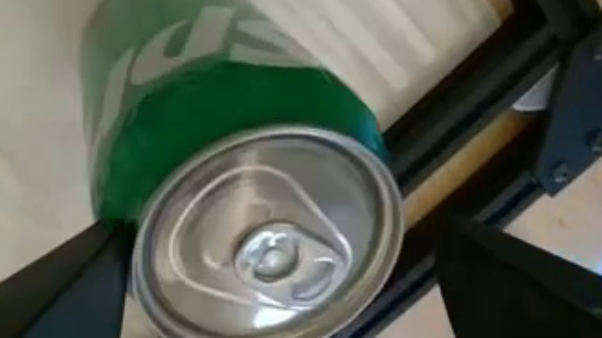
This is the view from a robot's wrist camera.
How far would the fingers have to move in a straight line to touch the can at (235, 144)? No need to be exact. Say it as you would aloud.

Twenty-three millimetres

